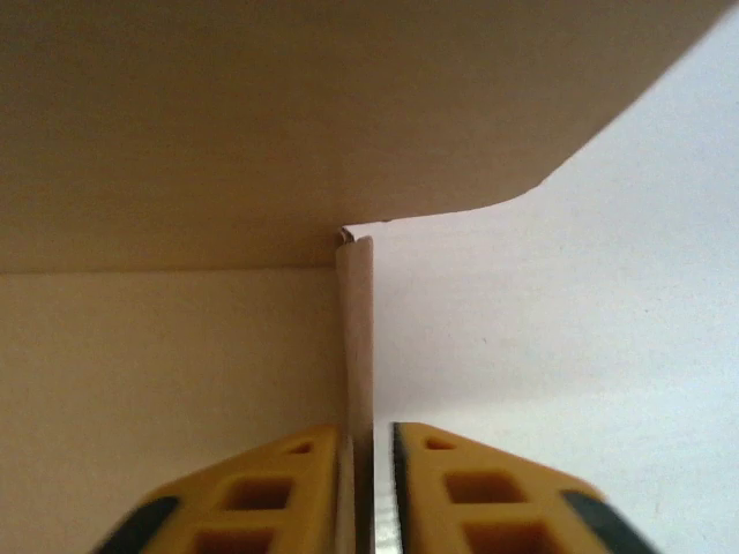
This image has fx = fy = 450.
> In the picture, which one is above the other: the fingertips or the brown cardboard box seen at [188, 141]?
the brown cardboard box seen at [188, 141]
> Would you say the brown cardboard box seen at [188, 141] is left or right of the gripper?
left
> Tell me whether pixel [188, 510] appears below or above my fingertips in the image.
below
